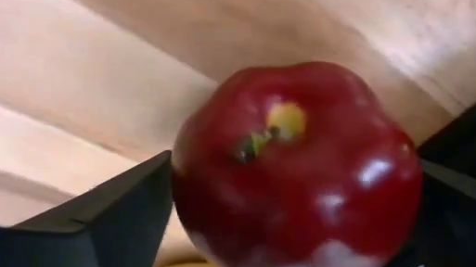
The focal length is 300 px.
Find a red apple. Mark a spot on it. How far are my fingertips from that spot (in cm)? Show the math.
Where the fingertips would meet: at (286, 162), depth ≈ 10.9 cm
Red apple: at (300, 166), depth ≈ 7.1 cm
Ahead = object depth - fingertip depth = 7.1 - 10.9 = -3.8 cm
Right of the fingertips ≈ 0.0 cm
Down from the fingertips ≈ -0.5 cm
Total distance = sqrt(ahead^2 + right^2 + down^2) = sqrt((-3.8)^2 + 0.0^2 + (-0.5)^2) = 3.8 cm
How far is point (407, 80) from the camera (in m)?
0.118
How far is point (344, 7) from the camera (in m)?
0.098
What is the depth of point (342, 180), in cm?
6.9
